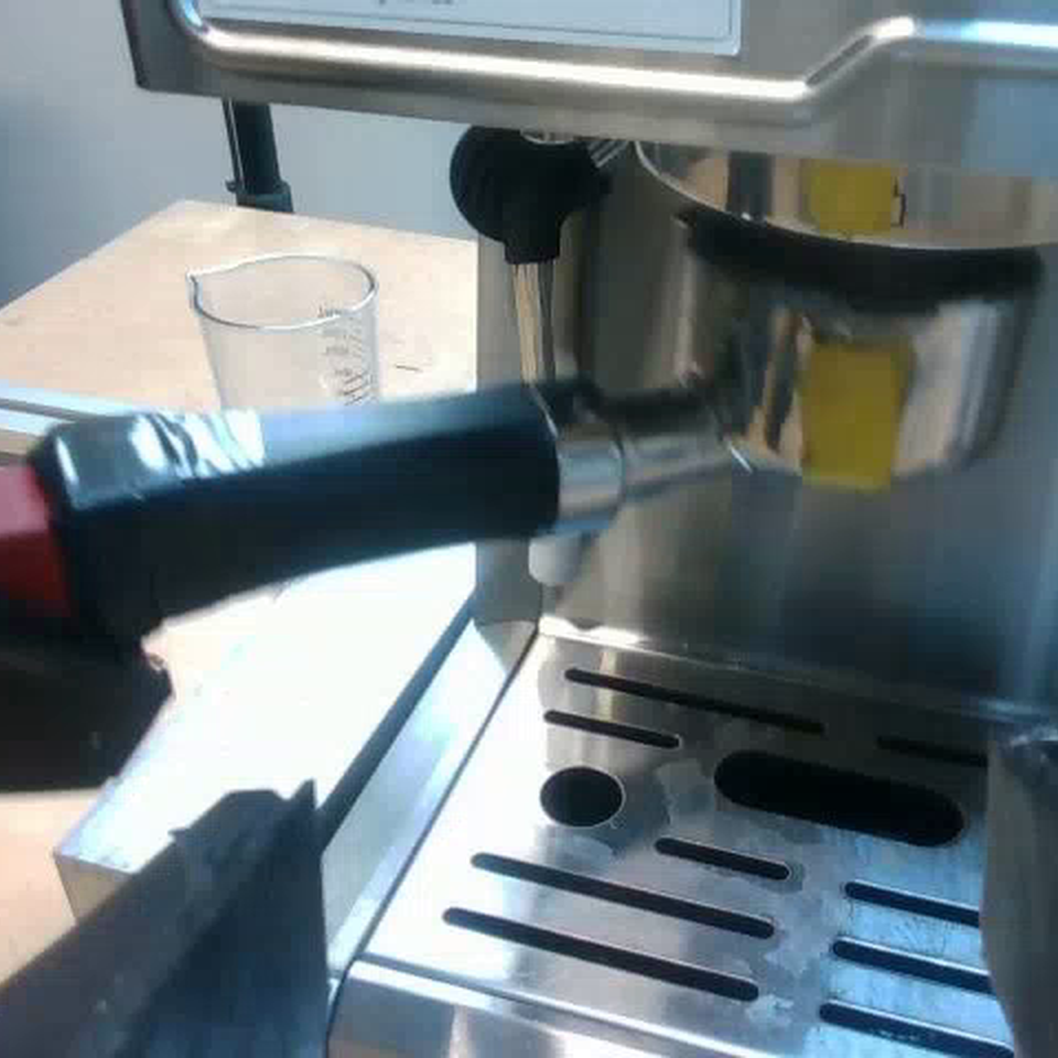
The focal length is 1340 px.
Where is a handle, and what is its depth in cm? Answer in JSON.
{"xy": [184, 512], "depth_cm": 18.3}
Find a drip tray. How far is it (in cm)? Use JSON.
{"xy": [679, 858], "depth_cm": 29.3}
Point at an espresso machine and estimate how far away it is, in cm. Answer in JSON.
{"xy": [880, 721], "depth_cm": 32.7}
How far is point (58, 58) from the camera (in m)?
1.111
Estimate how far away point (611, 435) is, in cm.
21.1
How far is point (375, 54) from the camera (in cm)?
16.7
